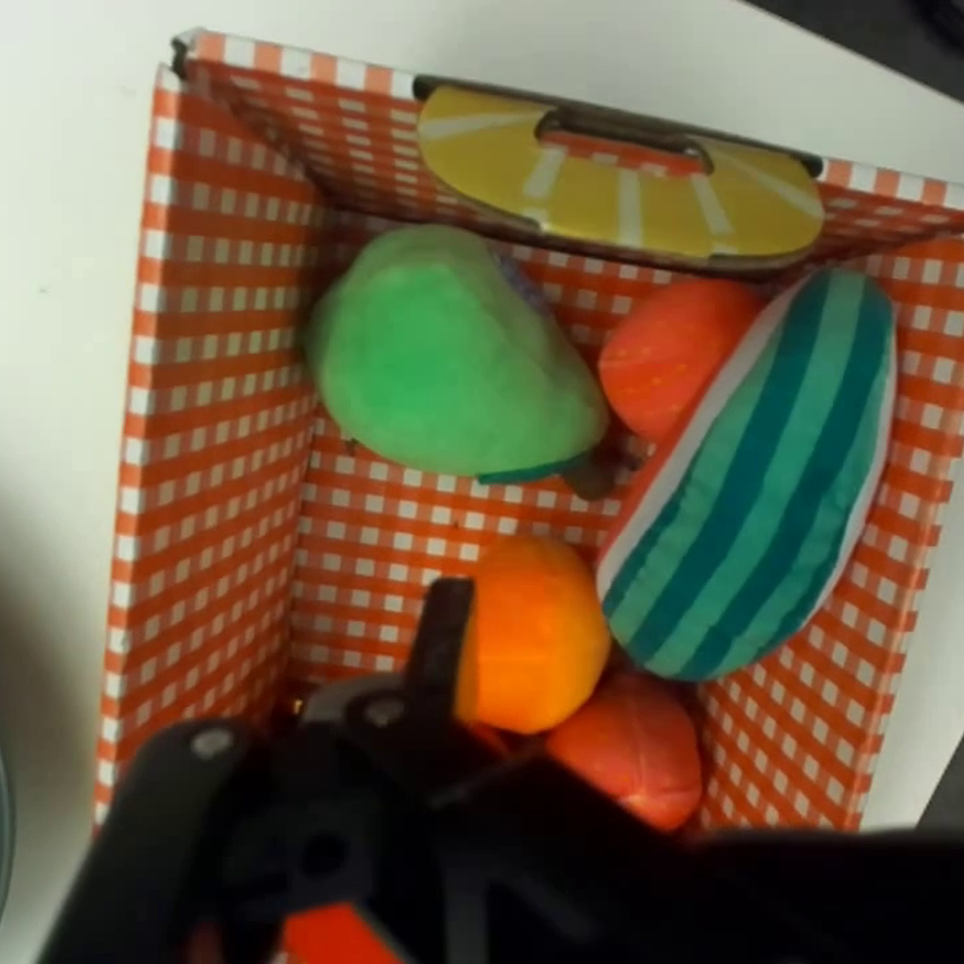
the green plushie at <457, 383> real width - 5.8 cm
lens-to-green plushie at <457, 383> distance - 24.2 cm
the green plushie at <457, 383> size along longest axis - 8.2 cm
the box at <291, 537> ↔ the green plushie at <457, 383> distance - 9.4 cm
